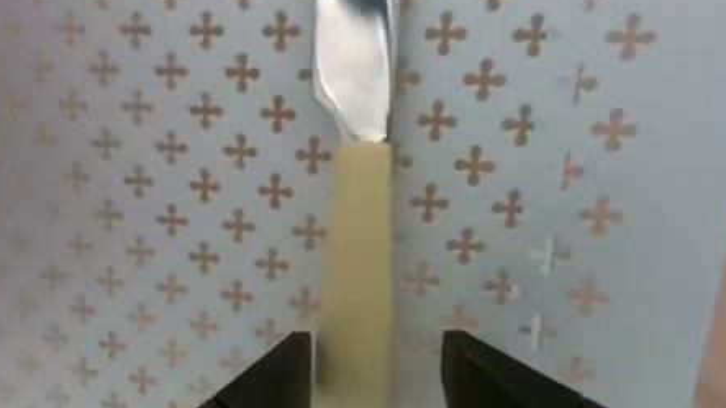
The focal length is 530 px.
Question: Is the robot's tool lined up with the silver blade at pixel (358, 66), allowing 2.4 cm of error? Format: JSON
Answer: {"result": false}

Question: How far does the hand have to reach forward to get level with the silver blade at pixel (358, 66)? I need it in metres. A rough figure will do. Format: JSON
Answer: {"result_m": 0.01}

